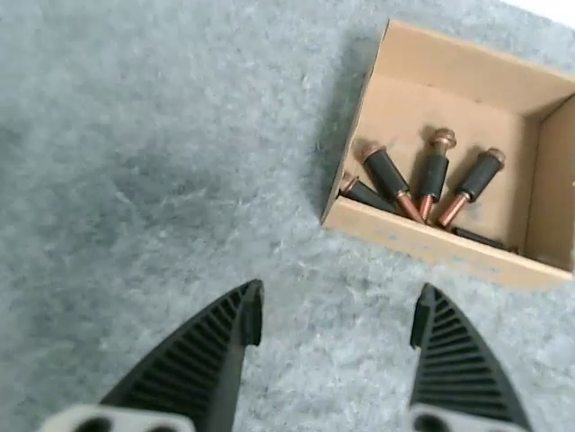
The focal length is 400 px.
How far from the spot at (380, 105) is the spot at (462, 391)?
[a] 10.9 inches
[b] 5.9 inches

[a]

Need to know the nearer one: the spot at (107, 173) or the spot at (462, 391).
[a] the spot at (107, 173)
[b] the spot at (462, 391)

[b]

What's the length of the vector from the spot at (107, 173) to the spot at (120, 336)?
[a] 2.4 inches
[b] 4.5 inches

[b]

I want to know how far the spot at (31, 161) is from the camera.
[a] 19.5 inches
[b] 6.6 inches
[c] 11.4 inches
[d] 3.9 inches

[c]

Between the spot at (120, 336) and the spot at (380, 105), which is at greater depth?
[a] the spot at (380, 105)
[b] the spot at (120, 336)

[a]

How far away does the spot at (329, 419) sit from the point where this was shot?
[a] 21.9 inches
[b] 14.7 inches
[c] 9.8 inches
[d] 32.7 inches

[c]

What distance separates the spot at (232, 278) from the camera?
[a] 2.7 inches
[b] 5.4 inches
[c] 10.8 inches
[d] 21.3 inches

[c]

Distance from the spot at (329, 419) to the spot at (232, 278)?
[a] 4.2 inches
[b] 6.4 inches

[a]

